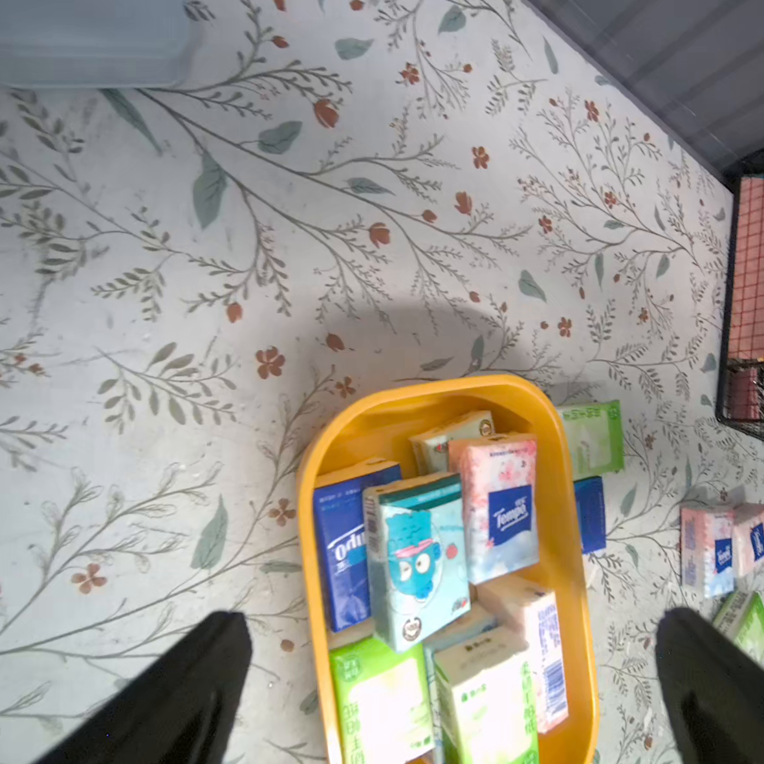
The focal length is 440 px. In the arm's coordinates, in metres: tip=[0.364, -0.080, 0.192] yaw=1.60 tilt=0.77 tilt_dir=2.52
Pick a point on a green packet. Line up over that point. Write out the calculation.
Green packet: at (590, 421)
Spot straight below the gripper: (318, 539)
Offset right in the image ≈ 0.211 m
Offset up in the image ≈ 0.052 m
Image right, in the arm's axes = (cos(yaw), sin(yaw)) = (cos(1.60), sin(1.60)) = (-0.029, 1.000)
Image up, in the arm's axes = (-sin(yaw), cos(yaw)) = (-1.000, -0.029)
Move = offset right * image right + offset up * image up = 0.211 * (-0.029, 1.000) + 0.052 * (-1.000, -0.029) = (-0.058, 0.209) m
Goal = tip + move = (0.364, -0.080) + (-0.058, 0.209) = (0.306, 0.129) m
Distance to move = sqrt((-0.058)^2 + 0.209^2) = 0.217 m
Already lined up (within 0.02 m)? 0.217 >= 0.02, so no
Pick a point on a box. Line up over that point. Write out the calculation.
Box: at (482, 669)
Spot straight below the gripper: (318, 539)
Offset right in the image ≈ 0.093 m
Offset up in the image ≈ -0.075 m
Image right, in the arm's axes = (cos(yaw), sin(yaw)) = (cos(1.60), sin(1.60)) = (-0.029, 1.000)
Image up, in the arm's axes = (-sin(yaw), cos(yaw)) = (-1.000, -0.029)
Move = offset right * image right + offset up * image up = 0.093 * (-0.029, 1.000) + (-0.075) * (-1.000, -0.029) = (0.072, 0.095) m
Goal = tip + move = (0.364, -0.080) + (0.072, 0.095) = (0.436, 0.015) m
Distance to move = sqrt(0.072^2 + 0.095^2) = 0.119 m
Already lined up (within 0.02 m)? 0.119 >= 0.02, so no
